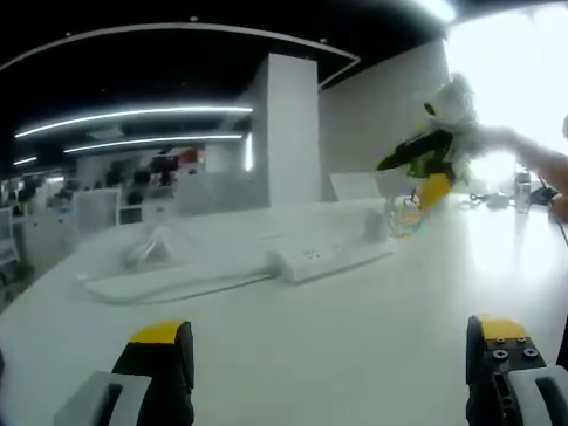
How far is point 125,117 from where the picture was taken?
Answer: About 3.523m
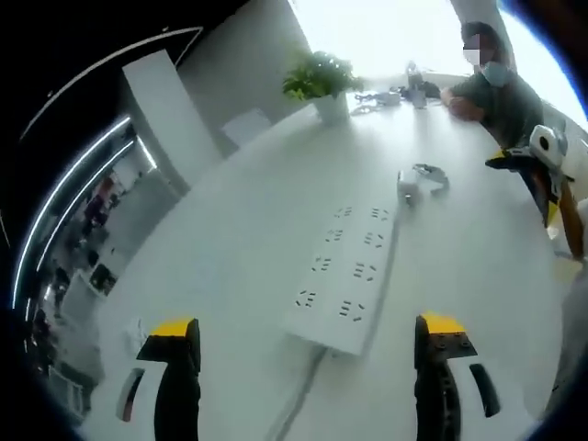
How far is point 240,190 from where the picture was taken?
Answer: About 0.540m
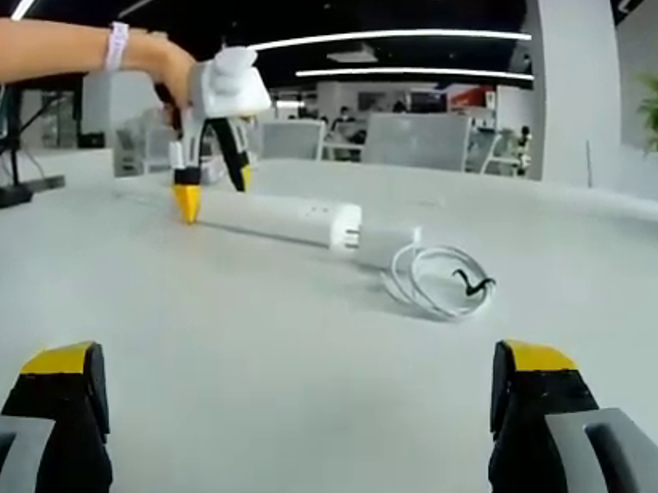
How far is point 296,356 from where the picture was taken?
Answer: About 0.170m
